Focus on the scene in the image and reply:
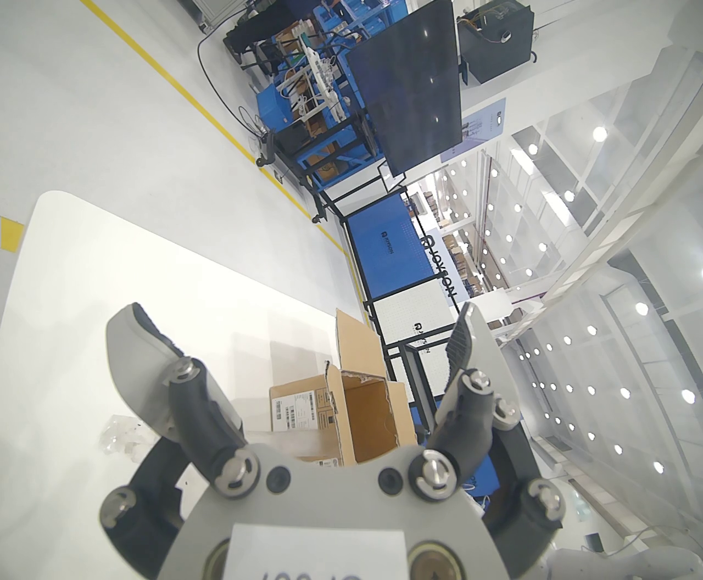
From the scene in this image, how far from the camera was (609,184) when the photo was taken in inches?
137.61

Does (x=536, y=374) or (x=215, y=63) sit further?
(x=536, y=374)

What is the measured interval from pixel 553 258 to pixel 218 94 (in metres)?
5.898

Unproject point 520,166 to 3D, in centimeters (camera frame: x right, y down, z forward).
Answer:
(328.6, -229.7, 451.6)

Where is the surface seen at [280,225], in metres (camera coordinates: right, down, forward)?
(-0.491, -0.620, 2.342)

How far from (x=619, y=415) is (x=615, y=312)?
2290 millimetres

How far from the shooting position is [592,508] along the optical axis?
4633mm

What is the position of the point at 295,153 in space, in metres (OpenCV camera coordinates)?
(-0.410, -1.442, 2.650)

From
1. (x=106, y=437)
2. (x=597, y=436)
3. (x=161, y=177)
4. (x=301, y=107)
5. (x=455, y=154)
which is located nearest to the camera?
(x=106, y=437)

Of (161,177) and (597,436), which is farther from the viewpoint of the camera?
(597,436)

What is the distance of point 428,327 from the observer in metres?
3.332

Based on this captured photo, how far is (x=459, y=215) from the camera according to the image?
5505 millimetres

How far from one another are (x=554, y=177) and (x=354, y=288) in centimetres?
398.5

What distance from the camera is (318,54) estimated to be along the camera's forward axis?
2638 mm

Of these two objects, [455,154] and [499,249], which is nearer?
[455,154]

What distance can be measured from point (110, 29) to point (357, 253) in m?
3.329

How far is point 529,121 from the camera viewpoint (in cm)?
333.2

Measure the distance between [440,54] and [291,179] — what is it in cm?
179.6

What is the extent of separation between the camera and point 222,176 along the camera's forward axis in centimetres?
181.6

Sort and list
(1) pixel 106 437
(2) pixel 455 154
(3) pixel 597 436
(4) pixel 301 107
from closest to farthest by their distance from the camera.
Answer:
(1) pixel 106 437, (4) pixel 301 107, (2) pixel 455 154, (3) pixel 597 436

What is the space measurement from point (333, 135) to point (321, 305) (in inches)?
67.06

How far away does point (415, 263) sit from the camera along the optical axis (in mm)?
3627

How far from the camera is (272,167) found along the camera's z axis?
2.641m
